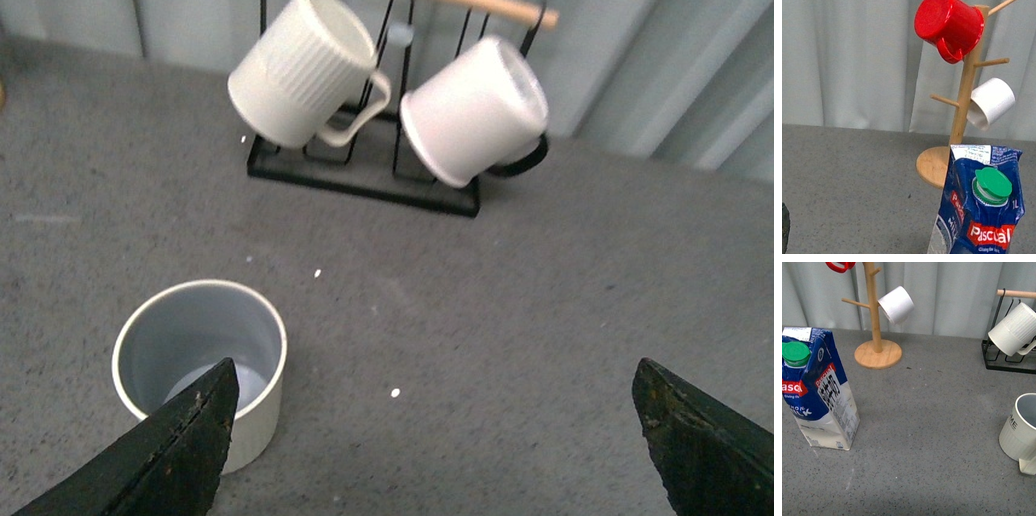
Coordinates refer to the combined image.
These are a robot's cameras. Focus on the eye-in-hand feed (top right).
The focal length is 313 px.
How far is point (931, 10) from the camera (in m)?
0.407
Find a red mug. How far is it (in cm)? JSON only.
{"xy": [948, 22], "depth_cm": 39.1}
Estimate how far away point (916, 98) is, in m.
0.650
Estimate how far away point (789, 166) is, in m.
0.578
